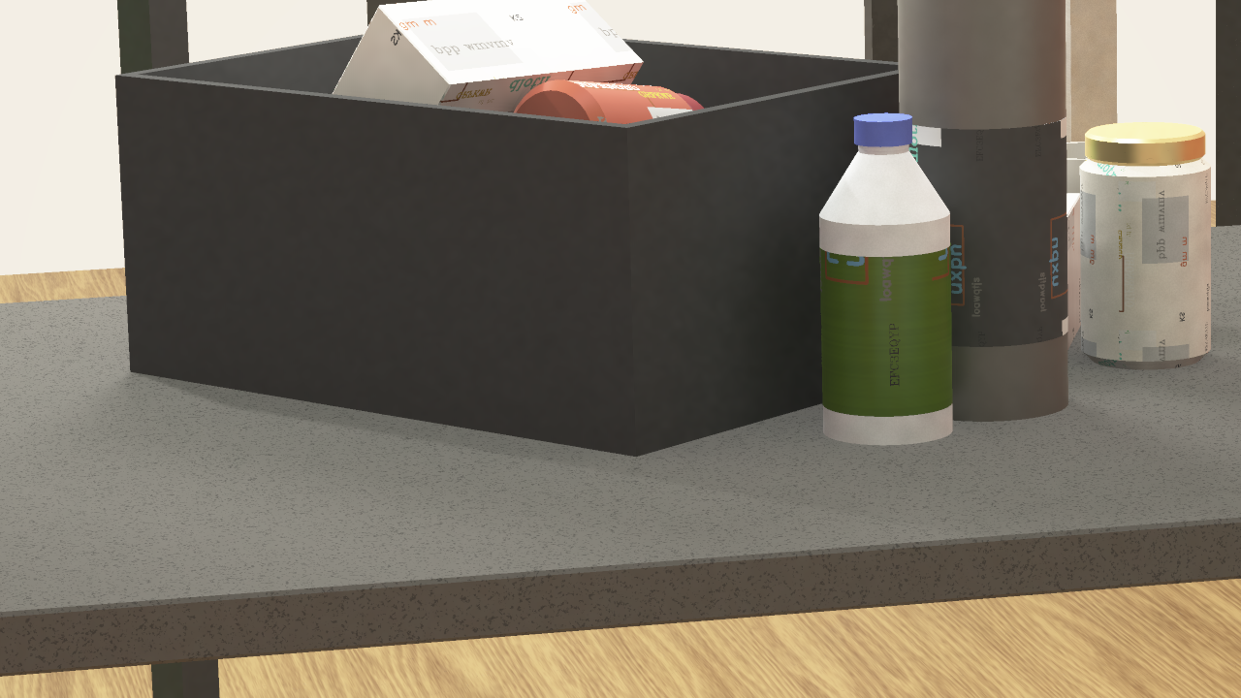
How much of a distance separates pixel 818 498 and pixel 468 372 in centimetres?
25.2

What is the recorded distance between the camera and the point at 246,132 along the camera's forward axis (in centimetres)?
236.1

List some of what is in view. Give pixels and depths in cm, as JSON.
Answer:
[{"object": "bottle", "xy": [885, 295], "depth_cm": 220.6}]

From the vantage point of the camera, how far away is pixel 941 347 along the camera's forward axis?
222.5cm

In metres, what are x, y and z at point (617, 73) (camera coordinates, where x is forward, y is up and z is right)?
(2.428, 0.155, -0.002)

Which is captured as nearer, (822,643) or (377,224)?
(377,224)

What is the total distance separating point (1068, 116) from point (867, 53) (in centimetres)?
26.2

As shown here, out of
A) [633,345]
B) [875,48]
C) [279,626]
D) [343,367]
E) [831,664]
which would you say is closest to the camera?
[279,626]

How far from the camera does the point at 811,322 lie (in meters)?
2.309

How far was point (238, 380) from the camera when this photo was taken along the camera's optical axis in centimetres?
239.9

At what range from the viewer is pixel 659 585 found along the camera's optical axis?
6.559ft

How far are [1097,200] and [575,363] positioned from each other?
33.3cm

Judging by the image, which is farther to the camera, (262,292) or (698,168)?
(262,292)

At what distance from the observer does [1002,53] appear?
2.231 m

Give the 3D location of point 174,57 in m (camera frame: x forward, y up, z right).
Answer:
(3.499, 0.236, -0.361)

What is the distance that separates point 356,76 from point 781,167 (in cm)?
25.4

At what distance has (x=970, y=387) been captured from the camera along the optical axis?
89.26 inches

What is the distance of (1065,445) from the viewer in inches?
87.00
